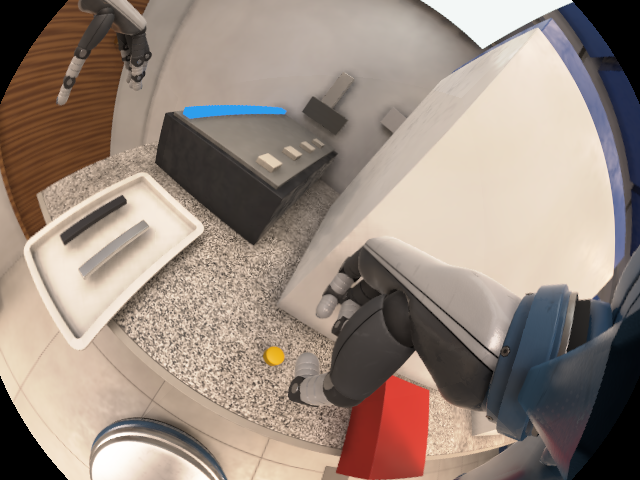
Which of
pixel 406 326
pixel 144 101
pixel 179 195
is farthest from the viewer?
pixel 144 101

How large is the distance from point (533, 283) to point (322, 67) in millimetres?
921

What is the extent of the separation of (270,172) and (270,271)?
7.78 inches

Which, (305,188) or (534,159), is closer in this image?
(534,159)

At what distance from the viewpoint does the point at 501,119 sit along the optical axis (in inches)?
5.29

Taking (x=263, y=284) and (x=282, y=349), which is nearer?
(x=282, y=349)

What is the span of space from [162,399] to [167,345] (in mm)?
862

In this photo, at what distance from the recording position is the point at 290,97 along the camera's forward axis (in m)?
0.722

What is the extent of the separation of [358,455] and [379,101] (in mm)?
991

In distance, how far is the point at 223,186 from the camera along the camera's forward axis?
37.5 cm

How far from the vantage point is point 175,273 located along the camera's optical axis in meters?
0.290

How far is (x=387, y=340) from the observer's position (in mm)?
89

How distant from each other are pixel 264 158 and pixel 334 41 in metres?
0.665

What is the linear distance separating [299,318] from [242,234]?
210 millimetres

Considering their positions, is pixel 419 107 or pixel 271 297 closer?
pixel 271 297

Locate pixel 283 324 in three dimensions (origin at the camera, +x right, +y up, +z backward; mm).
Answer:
(-67, -154, -358)

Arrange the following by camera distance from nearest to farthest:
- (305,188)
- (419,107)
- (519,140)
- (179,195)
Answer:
(519,140) → (179,195) → (419,107) → (305,188)

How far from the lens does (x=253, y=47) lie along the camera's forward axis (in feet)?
2.010

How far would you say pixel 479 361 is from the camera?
0.159 ft

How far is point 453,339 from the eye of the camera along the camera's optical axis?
60 millimetres

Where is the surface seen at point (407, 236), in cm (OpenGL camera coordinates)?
(10.5, 0.4, -23.7)

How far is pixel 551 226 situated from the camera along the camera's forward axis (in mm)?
161

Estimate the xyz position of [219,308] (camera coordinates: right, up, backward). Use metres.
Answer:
(-0.165, -0.113, -0.305)
